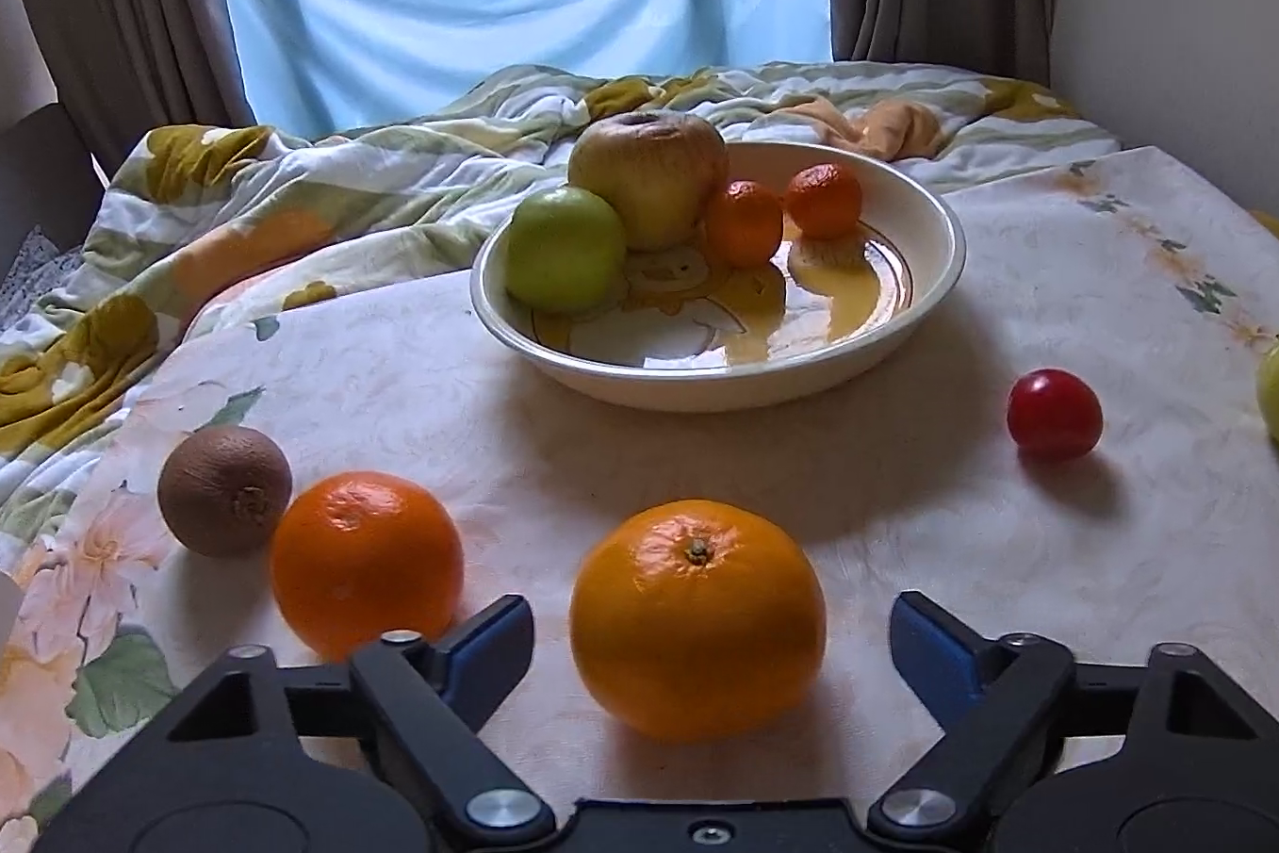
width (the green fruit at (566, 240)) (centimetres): 4.8
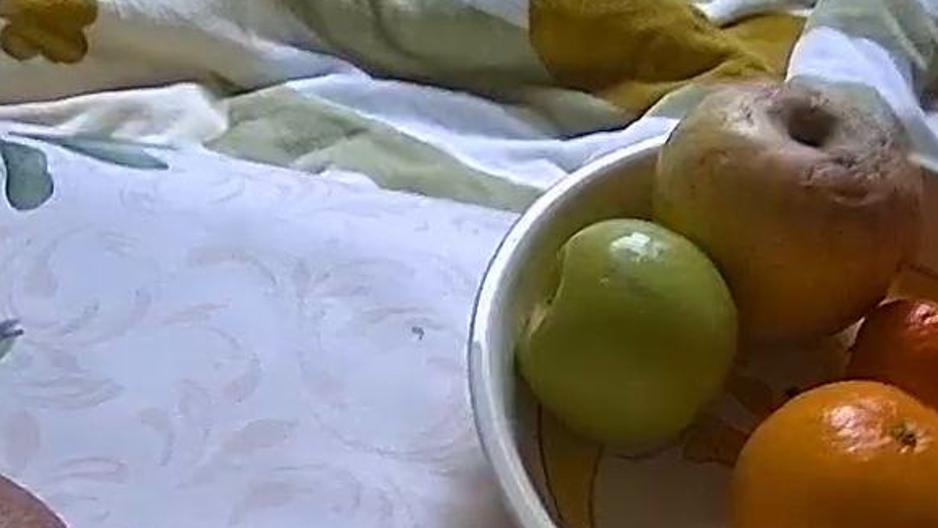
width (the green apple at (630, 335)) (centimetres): 4.5
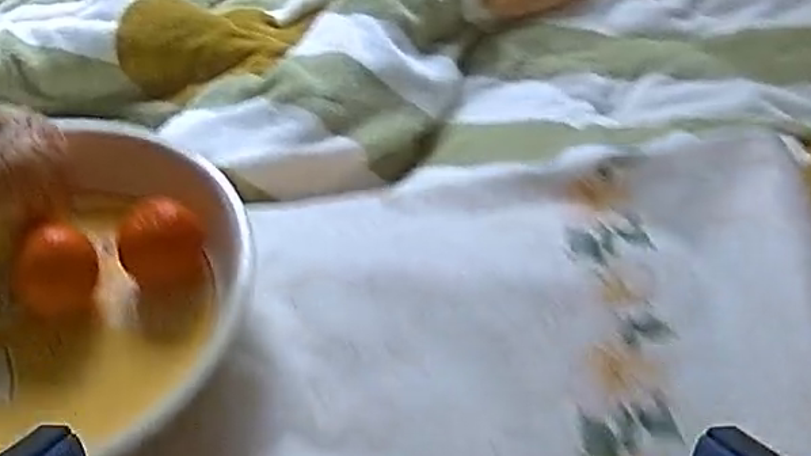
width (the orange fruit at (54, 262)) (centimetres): 3.4
